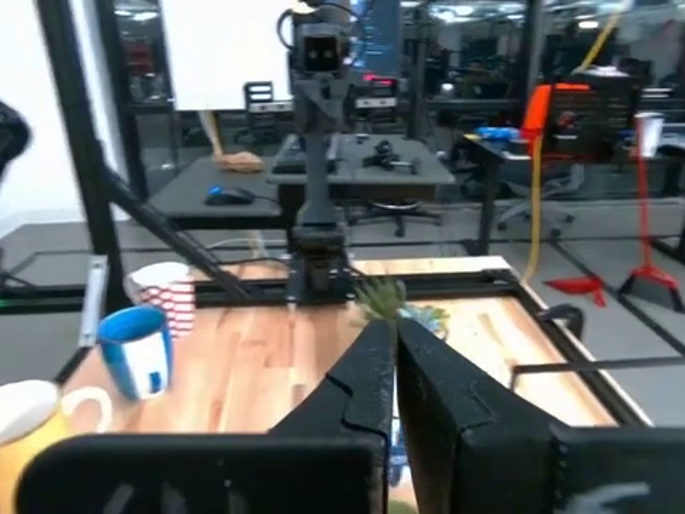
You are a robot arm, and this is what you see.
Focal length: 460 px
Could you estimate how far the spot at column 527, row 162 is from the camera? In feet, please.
about 7.7 feet

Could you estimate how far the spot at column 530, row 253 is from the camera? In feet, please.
about 10.3 feet

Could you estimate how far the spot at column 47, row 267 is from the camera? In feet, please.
about 9.2 feet

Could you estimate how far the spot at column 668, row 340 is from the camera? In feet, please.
about 7.2 feet

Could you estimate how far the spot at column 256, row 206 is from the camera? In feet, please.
about 3.8 feet

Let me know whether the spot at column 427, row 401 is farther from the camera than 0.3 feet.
no

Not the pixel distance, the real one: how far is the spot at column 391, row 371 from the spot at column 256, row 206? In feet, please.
about 3.7 feet

